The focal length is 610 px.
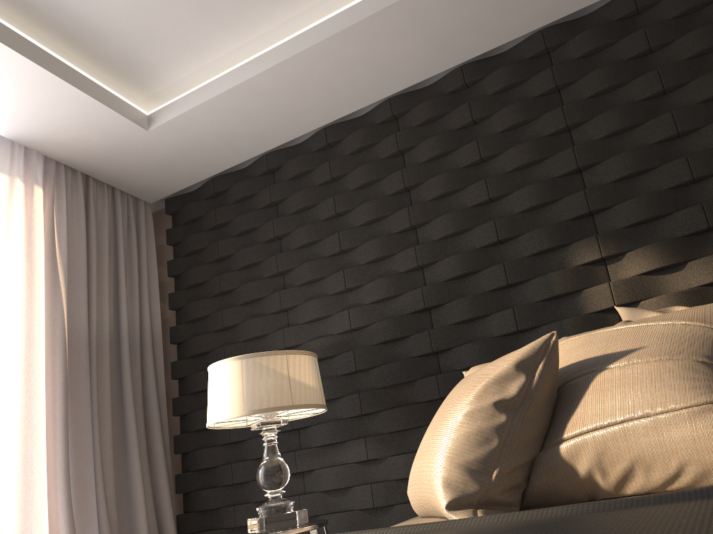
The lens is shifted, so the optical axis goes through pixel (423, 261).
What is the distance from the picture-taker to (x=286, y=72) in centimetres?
276

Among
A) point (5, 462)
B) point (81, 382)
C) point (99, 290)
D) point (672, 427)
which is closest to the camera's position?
point (672, 427)

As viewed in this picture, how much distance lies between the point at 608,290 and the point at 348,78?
1.53 m

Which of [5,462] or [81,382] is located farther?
[81,382]

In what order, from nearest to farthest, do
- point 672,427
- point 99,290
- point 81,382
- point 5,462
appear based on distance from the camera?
point 672,427 → point 5,462 → point 81,382 → point 99,290

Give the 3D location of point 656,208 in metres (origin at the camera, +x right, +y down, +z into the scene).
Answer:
(0.90, -0.20, 2.36)

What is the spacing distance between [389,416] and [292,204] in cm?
124

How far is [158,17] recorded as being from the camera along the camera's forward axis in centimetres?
257

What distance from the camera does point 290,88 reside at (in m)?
2.88

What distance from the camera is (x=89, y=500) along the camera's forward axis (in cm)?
274

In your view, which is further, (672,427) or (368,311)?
(368,311)

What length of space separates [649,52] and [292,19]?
1.53 m

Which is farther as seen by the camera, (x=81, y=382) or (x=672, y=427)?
(x=81, y=382)

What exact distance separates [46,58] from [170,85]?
1.90 ft

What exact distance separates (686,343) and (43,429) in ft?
8.58

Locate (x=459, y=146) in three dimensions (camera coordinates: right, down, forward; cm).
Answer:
(16, -53, 284)

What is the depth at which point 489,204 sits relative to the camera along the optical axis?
2.74 meters

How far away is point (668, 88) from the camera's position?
2441 mm

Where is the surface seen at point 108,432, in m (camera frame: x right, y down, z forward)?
(-1.53, 0.83, 2.97)

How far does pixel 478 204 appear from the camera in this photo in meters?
2.75

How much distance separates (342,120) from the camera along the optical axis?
3295mm

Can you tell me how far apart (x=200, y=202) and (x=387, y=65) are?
4.81 feet

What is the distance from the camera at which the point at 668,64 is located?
8.16 ft
